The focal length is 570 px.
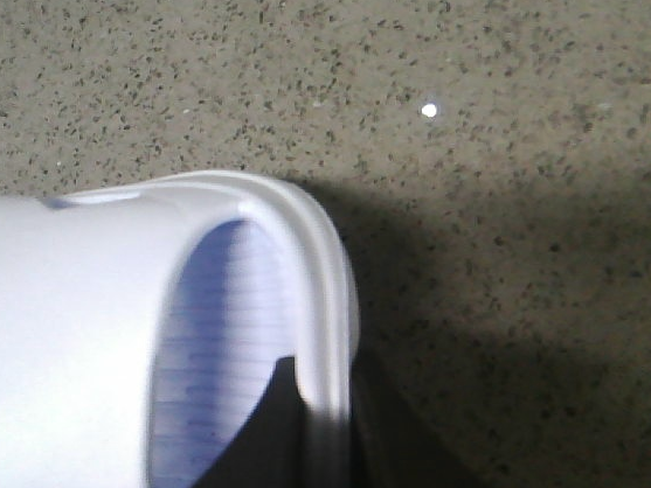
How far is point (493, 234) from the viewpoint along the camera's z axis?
0.516ft

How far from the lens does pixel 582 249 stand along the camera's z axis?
0.15m

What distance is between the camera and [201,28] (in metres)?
0.21

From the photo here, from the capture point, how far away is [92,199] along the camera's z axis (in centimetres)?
19.2

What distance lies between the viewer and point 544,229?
0.15m

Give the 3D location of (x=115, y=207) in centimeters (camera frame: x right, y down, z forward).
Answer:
(-6.3, -1.1, 17.1)

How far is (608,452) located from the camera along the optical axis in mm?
136

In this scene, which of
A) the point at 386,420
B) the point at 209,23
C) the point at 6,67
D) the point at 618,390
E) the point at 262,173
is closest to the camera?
the point at 386,420

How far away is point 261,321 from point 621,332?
8.9 centimetres

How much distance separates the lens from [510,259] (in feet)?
0.51

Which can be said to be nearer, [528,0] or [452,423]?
[452,423]

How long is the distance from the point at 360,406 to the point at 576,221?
91mm

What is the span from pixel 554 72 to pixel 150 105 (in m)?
0.14

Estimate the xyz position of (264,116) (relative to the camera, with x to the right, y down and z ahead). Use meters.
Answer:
(-0.021, -0.043, 0.194)

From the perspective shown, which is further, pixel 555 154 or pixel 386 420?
pixel 555 154

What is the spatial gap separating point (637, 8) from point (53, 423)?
0.630ft

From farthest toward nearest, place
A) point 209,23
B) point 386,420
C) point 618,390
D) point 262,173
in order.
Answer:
point 209,23 → point 262,173 → point 618,390 → point 386,420

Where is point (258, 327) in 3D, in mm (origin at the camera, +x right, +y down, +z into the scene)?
(-17, 21, 145)

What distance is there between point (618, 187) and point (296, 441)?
113mm

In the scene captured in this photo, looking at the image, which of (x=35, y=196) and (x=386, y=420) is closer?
(x=386, y=420)

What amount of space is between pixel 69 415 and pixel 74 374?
0.01 meters

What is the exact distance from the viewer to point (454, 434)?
14.9 cm

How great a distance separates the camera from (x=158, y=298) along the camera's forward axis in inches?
5.81
